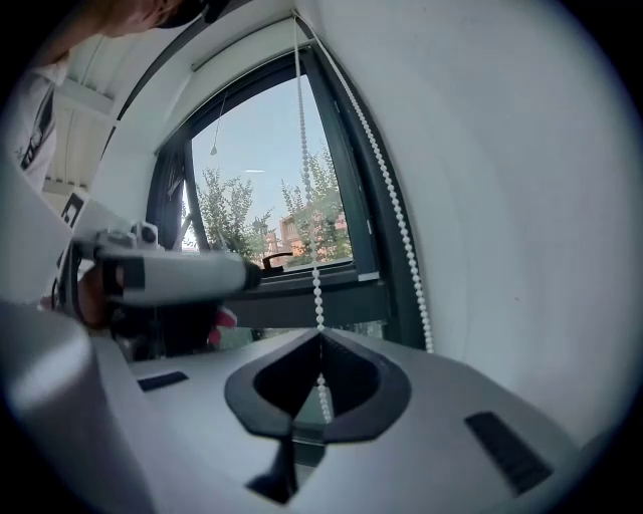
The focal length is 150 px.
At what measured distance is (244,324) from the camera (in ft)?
0.955

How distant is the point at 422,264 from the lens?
0.163 m

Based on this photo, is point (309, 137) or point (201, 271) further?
point (309, 137)

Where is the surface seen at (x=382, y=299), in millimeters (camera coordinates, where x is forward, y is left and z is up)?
(232, -99, -74)

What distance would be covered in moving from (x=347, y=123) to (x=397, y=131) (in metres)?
0.134

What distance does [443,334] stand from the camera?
12.7 centimetres

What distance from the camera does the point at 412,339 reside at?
168 mm

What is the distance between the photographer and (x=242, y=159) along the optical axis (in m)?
0.483

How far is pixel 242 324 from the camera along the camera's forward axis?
292mm

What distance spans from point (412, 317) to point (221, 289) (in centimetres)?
20.7

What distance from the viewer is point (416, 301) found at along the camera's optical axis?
17.1 cm

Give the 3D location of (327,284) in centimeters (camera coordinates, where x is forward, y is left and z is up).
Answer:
(23.7, -0.8, -4.8)

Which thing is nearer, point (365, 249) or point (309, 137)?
point (365, 249)

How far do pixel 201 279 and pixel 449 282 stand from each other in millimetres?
189

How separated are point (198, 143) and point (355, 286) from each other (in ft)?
2.991

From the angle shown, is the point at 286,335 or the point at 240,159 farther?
the point at 240,159

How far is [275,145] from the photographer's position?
0.450 meters
